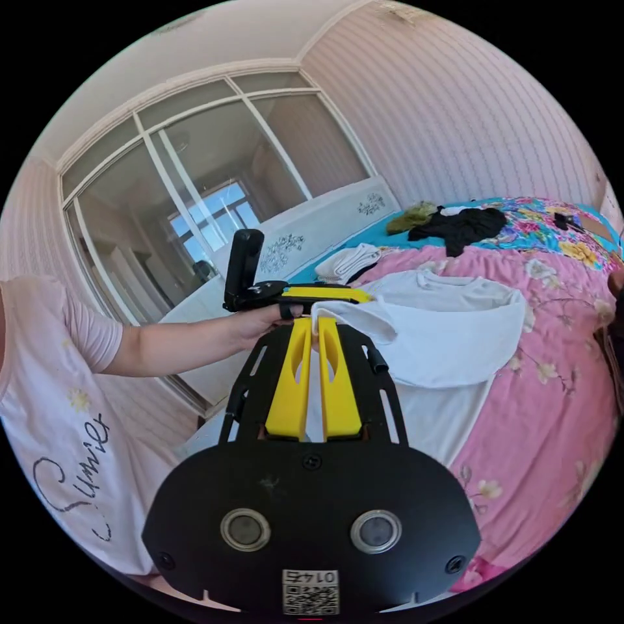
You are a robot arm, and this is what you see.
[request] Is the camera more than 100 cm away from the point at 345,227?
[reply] Yes.
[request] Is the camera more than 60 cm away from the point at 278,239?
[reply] Yes.
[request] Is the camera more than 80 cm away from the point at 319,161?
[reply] Yes.
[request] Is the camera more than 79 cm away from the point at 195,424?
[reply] Yes.
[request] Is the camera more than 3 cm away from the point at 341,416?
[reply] Yes.
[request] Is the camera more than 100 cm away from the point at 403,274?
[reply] No.
